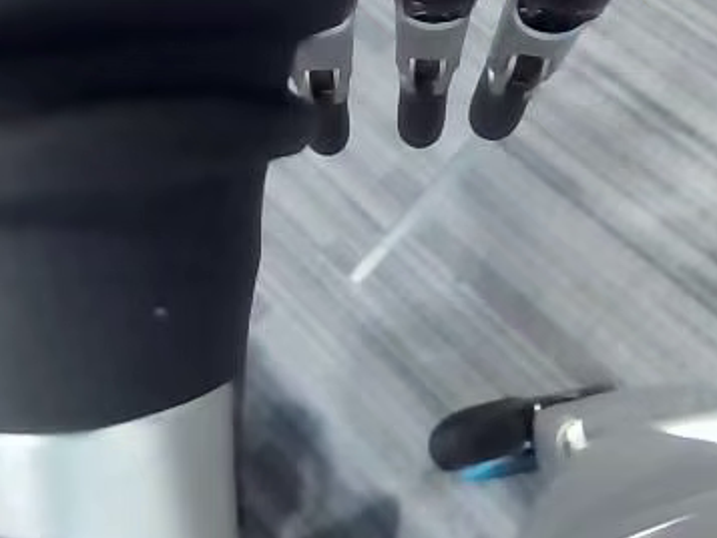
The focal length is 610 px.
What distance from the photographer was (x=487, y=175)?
635 millimetres

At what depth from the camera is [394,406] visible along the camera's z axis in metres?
0.606

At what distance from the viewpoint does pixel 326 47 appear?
13.5cm

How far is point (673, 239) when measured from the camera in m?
0.577

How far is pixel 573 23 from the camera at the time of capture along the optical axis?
0.430 feet

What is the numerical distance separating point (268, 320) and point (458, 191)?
0.247m

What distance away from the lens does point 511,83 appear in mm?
162

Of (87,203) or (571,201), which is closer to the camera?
(87,203)

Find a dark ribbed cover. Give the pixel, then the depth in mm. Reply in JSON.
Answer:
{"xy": [21, 23], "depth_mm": 44}

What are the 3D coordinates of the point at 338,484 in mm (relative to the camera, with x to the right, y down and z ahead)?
(-20, 217, 603)

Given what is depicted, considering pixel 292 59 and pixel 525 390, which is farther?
pixel 525 390

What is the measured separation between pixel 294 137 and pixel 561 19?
0.090 meters

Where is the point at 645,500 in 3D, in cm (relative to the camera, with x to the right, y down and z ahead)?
(8.8, 7.1, 18.6)

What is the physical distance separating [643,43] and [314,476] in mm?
551

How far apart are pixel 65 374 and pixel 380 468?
576mm

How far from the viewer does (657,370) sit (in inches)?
21.84

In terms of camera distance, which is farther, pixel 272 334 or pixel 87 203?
pixel 272 334

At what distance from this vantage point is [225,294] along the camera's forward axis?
0.062 meters
